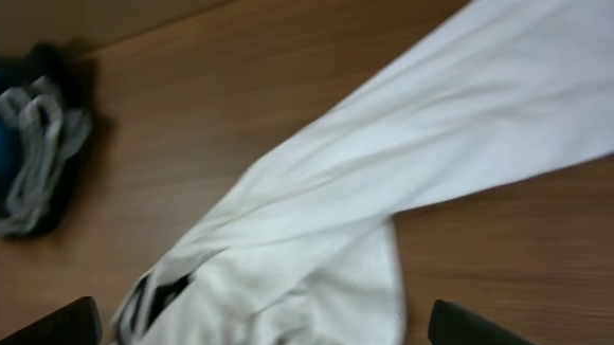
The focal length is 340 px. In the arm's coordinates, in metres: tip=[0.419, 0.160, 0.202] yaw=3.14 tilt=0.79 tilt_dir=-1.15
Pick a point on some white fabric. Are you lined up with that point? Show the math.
White fabric: pixel (483, 112)
Going straight down, the gripper lands at: (370, 296)
Offset right in the image ≈ 0.099 m
Offset up in the image ≈ 0.139 m
Image right, in the arm's axes = (cos(yaw), sin(yaw)) = (cos(3.14), sin(3.14)) = (-1.000, 0.002)
Image up, in the arm's axes = (-sin(yaw), cos(yaw)) = (-0.002, -1.000)
Move = offset right · image right + offset up · image up = 0.099 · (-1.000, 0.002) + 0.139 · (-0.002, -1.000) = (-0.099, -0.139) m
Target = tip + move = (0.419, 0.160) + (-0.099, -0.139) = (0.320, 0.021) m
Distance to move = √((-0.099)² + (-0.139)²) = 0.171 m
Lined up (within 0.02 m)? 0.171 ≥ 0.02, so no
